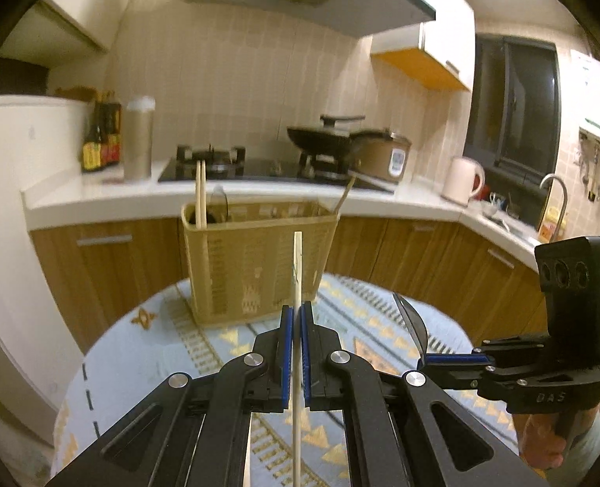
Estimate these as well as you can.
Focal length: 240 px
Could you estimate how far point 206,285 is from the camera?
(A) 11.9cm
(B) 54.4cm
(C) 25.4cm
(C) 25.4cm

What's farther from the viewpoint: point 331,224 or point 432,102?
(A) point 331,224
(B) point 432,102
(B) point 432,102

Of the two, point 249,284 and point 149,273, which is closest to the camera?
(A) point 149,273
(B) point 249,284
(B) point 249,284

